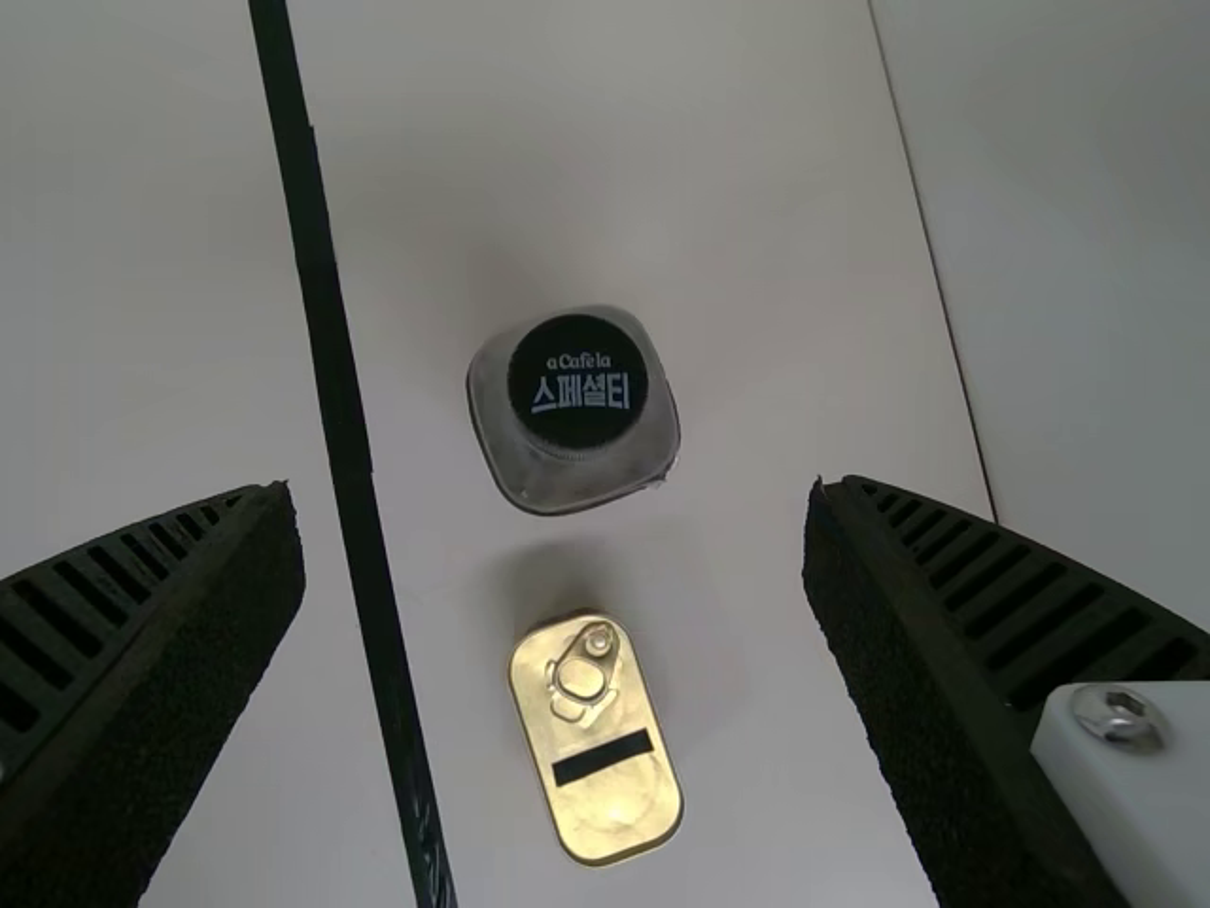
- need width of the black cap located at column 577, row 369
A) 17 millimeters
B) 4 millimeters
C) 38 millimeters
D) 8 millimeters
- C) 38 millimeters
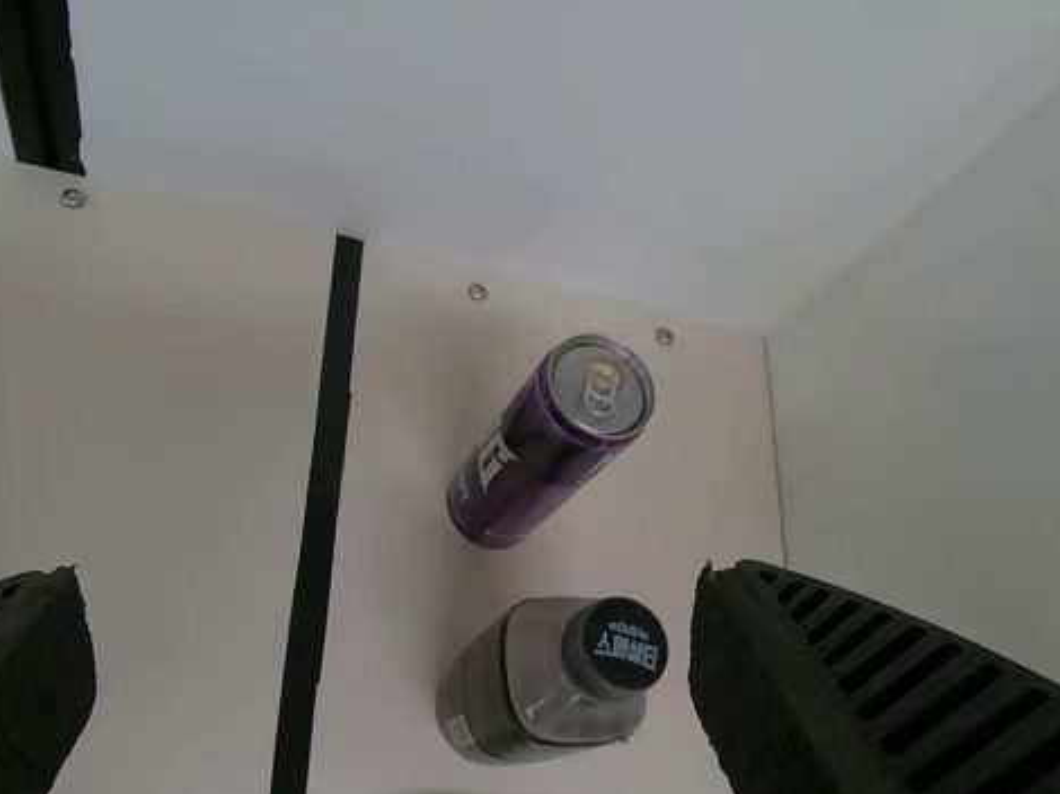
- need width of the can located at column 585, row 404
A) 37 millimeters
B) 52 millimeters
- B) 52 millimeters
